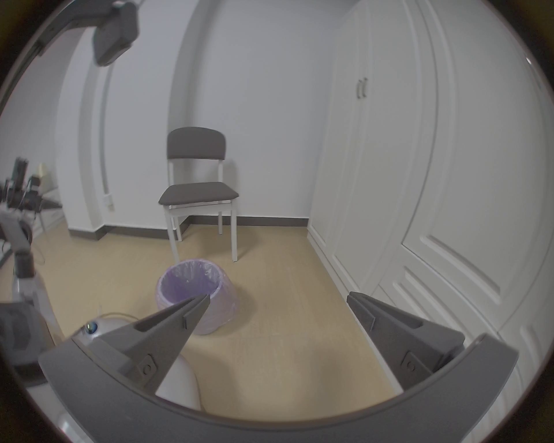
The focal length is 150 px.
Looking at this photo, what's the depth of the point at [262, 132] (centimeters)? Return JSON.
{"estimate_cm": 106.5}

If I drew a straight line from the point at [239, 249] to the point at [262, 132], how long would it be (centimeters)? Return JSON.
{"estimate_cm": 91.0}

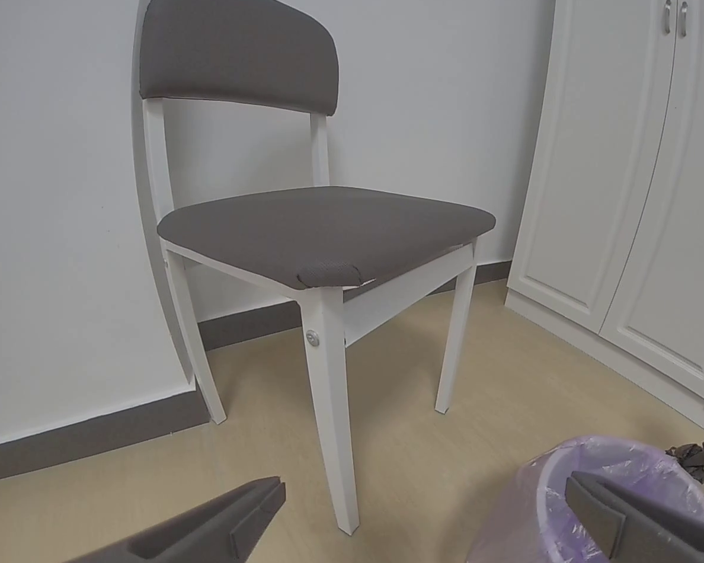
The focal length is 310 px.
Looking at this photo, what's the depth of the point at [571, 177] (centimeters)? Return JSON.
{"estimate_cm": 77.6}

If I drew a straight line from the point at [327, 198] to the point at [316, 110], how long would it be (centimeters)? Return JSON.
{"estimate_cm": 26.8}

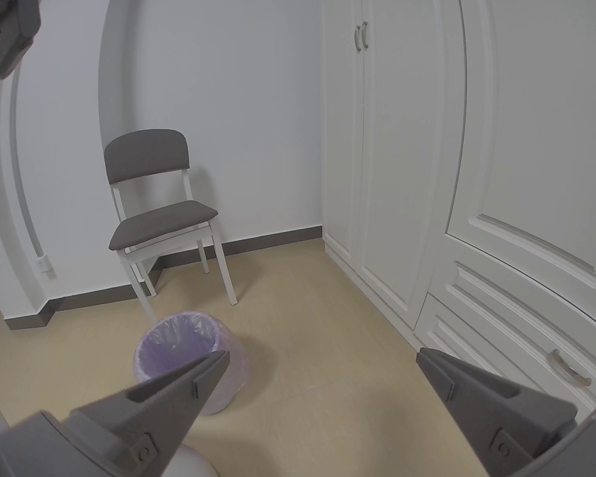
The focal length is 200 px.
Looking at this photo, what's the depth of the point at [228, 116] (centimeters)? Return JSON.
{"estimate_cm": 103.0}

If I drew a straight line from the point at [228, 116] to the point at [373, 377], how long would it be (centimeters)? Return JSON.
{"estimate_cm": 137.1}

